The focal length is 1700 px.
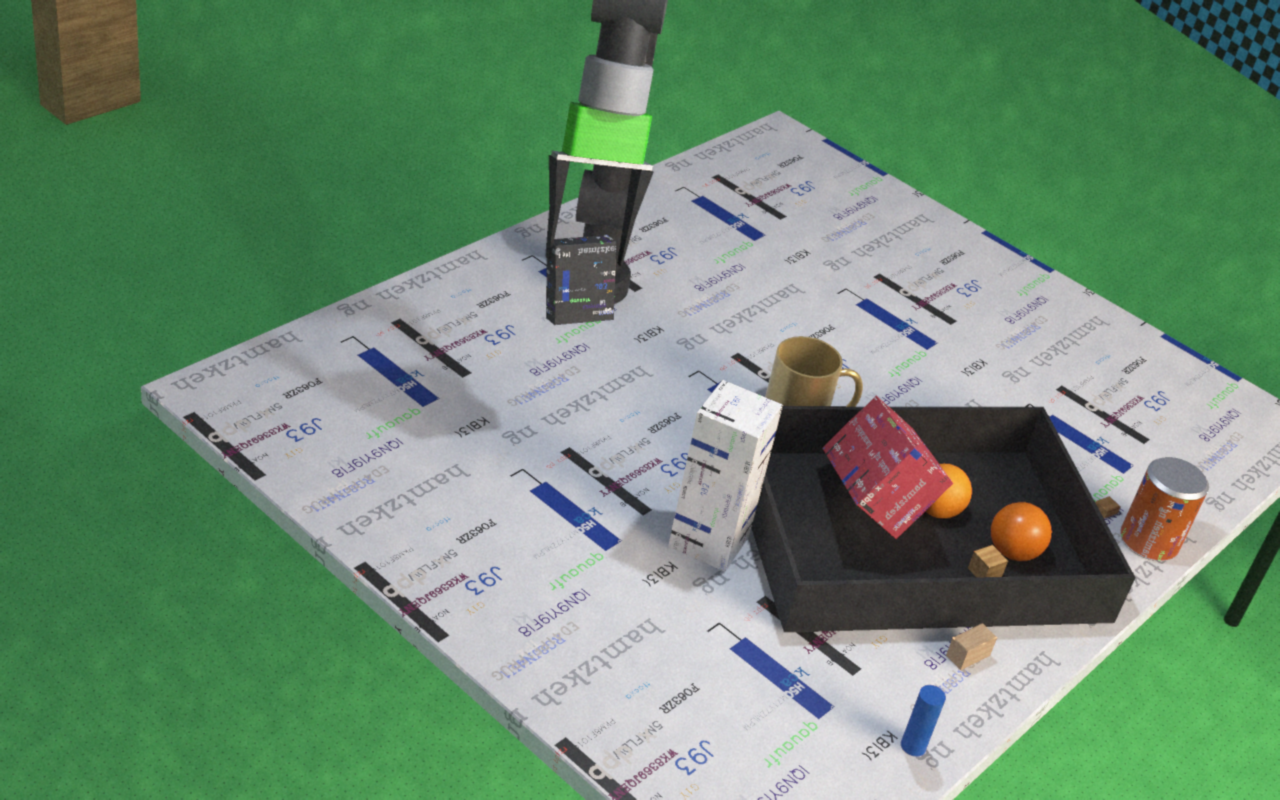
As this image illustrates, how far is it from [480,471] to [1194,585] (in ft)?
5.267

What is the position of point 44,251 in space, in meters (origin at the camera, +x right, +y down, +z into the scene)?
(-1.168, -0.291, 3.329)

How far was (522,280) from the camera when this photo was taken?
91.26 inches

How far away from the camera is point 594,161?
6.090 feet

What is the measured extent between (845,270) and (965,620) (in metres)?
0.696

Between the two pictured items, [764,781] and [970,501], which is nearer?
[764,781]

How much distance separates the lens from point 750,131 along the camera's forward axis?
2725mm

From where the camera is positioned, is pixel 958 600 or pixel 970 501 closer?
pixel 958 600

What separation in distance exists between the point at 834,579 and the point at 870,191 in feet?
2.881

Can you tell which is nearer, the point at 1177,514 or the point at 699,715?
the point at 699,715

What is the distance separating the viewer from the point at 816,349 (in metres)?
2.123

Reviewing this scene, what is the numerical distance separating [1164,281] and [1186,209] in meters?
0.358

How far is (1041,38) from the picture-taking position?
4739 millimetres

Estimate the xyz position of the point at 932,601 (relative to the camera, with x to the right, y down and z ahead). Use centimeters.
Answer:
(32.4, 22.4, 188.3)

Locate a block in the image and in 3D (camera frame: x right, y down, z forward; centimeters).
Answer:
(1108, 506), at (58.0, 13.2, 210.3)

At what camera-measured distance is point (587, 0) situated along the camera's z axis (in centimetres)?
451.4

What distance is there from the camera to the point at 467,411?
208.8 centimetres

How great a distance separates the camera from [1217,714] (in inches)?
110.92
